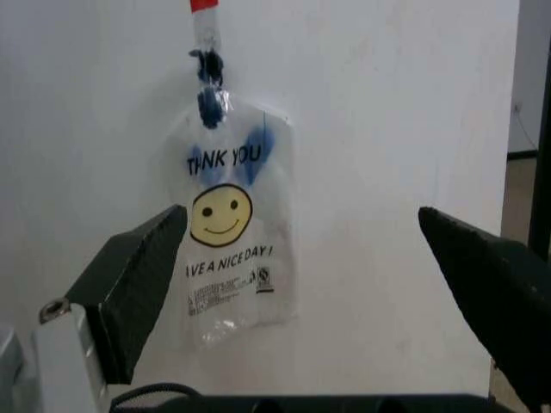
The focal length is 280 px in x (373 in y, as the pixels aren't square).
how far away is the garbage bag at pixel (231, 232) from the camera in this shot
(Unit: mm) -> 574 mm
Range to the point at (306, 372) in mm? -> 622 mm
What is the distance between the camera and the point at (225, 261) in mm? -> 588 mm
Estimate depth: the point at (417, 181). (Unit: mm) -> 520 mm
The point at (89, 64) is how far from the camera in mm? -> 535 mm
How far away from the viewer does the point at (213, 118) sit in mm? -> 531 mm
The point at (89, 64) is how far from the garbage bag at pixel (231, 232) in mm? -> 361 mm
